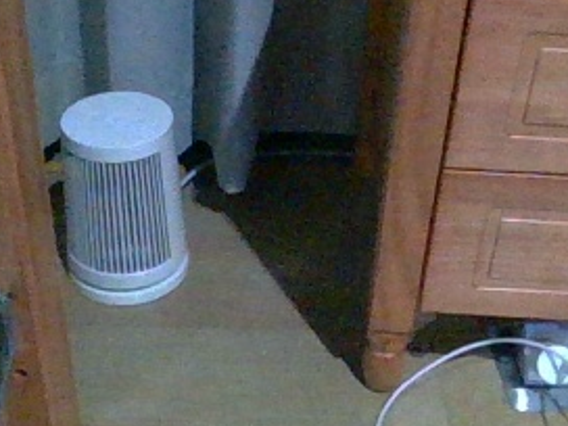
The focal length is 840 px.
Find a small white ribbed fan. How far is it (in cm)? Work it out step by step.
Pixel: (122, 168)
Opposite edges: (119, 92), (129, 302)
Apparent size = sqrt((129 - 119)**2 + (302 - 92)**2) = 210 px
Actual size ~ 21.8 cm
Distance = focal length * actual size / apparent size = 840 * 21.8 / 210 = 87.2 cm
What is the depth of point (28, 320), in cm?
56.1
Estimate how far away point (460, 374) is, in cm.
80.5
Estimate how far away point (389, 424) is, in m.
0.76
